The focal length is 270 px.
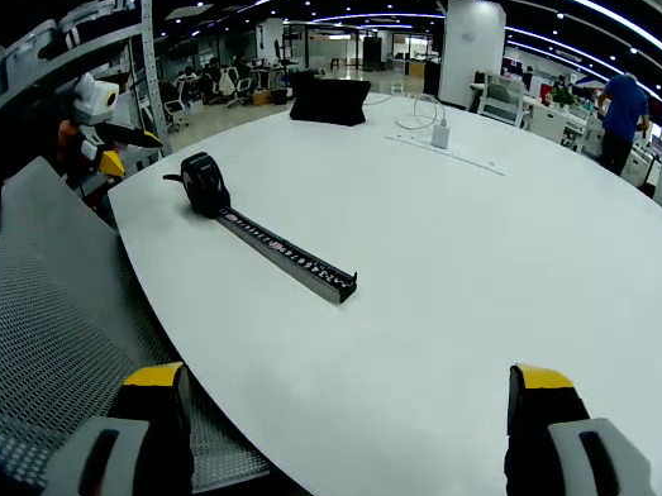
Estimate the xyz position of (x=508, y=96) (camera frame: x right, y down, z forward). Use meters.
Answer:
(1.931, -1.662, 2.127)

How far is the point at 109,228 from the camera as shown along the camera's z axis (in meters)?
0.345

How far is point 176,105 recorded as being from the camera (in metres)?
3.448

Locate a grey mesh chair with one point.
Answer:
[25, 351]

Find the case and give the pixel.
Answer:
(204, 181)

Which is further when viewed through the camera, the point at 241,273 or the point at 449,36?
the point at 449,36

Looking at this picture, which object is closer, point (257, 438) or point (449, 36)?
point (257, 438)

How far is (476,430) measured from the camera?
0.478 feet

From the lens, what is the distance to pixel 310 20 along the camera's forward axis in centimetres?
474.6

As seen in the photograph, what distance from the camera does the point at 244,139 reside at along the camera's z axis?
63.0 cm

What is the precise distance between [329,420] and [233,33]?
6.982 meters

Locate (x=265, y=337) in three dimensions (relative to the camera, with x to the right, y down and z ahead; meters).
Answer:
(-0.058, 0.078, 0.223)

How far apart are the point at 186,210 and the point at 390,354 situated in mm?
368

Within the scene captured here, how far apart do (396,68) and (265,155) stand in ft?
20.906

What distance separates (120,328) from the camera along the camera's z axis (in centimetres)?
20.1

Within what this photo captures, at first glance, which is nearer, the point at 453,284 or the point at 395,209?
the point at 453,284

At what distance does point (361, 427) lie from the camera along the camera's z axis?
0.530ft

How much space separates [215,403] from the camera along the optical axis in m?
0.174

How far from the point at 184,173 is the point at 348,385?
1.154ft
